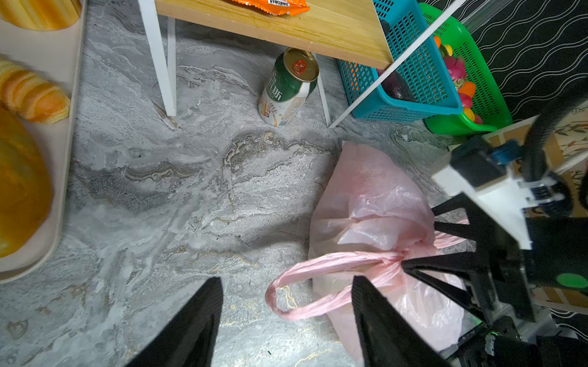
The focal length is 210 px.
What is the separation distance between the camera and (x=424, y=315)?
0.255m

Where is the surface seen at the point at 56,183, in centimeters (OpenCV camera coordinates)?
(-25.5, 1.3, 22.5)

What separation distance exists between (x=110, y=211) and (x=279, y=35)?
0.268 m

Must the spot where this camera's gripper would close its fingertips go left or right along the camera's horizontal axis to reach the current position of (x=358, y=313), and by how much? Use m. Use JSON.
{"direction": "right", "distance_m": 0.031}

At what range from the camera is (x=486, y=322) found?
192 millimetres

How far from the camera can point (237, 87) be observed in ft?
1.194

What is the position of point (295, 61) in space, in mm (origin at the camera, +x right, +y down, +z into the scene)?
(9, -139, 276)

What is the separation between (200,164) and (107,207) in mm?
113

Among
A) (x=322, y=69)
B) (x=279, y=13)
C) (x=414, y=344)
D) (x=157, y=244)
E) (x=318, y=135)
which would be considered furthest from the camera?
(x=322, y=69)

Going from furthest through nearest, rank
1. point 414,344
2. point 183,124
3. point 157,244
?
point 183,124, point 157,244, point 414,344

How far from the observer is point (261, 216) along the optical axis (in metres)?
0.311

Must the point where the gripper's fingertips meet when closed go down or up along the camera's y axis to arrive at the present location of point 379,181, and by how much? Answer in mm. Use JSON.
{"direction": "up", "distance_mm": 38}

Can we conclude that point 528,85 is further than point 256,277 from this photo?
Yes

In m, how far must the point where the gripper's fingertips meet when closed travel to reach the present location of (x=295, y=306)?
0.234

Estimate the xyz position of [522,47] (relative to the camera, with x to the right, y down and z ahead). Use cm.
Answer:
(65.4, -32.2, 57.1)

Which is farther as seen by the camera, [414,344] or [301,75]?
[301,75]

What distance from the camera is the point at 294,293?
29.6cm

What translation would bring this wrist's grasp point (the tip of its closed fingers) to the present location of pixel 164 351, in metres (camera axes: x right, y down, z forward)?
(-0.034, -0.004, -0.037)

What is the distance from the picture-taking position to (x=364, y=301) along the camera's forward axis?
8.1 centimetres

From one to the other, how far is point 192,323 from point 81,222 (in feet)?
0.834

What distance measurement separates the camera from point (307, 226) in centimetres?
33.6

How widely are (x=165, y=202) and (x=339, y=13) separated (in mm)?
322

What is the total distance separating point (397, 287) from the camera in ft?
0.827

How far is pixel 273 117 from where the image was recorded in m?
0.339

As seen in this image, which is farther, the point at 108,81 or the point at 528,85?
the point at 528,85

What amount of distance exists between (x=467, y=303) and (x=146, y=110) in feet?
1.438

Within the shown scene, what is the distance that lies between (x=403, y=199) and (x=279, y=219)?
180 mm
